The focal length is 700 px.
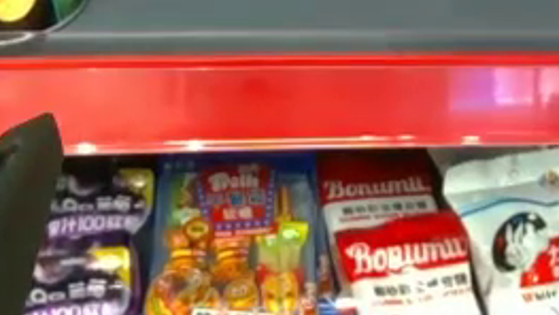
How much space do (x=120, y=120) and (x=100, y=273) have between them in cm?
40.2

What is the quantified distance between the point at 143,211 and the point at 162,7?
42.5 cm

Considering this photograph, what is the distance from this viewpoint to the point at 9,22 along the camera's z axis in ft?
0.867

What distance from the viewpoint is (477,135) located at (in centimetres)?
29.6

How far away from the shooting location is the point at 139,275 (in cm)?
65.2

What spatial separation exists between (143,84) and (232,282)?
38.4 centimetres

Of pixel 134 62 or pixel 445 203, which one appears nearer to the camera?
pixel 134 62

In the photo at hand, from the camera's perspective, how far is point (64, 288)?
0.640 meters

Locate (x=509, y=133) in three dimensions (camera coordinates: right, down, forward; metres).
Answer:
(0.098, -0.010, 0.297)

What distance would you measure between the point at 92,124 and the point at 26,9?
50 millimetres

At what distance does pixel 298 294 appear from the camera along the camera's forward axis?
62.8 centimetres

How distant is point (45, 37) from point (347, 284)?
1.422 ft

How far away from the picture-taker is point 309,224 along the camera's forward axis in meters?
0.678

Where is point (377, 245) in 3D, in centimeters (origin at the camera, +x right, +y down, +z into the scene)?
(9.2, 8.5, 65.5)

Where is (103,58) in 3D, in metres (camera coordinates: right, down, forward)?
(-0.069, -0.038, 0.272)

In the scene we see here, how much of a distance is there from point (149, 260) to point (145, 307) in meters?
0.054

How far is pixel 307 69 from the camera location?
278 millimetres

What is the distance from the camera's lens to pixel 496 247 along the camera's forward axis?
65.4cm

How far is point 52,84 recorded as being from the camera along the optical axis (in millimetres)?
273
